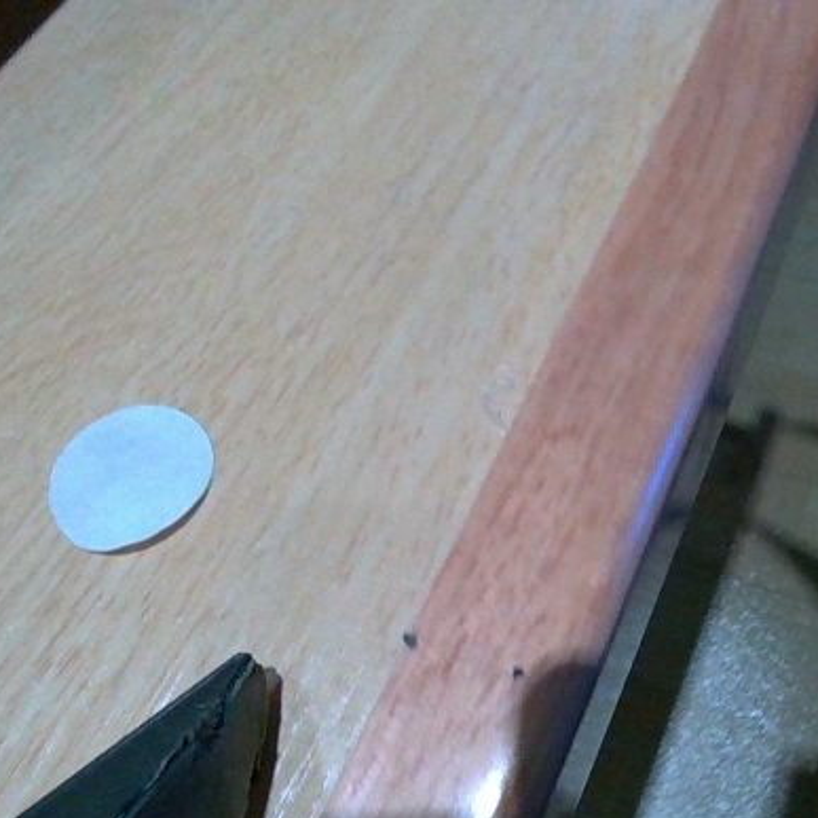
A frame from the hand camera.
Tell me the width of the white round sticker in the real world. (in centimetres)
2.5 cm
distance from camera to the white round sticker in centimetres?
12.6 cm
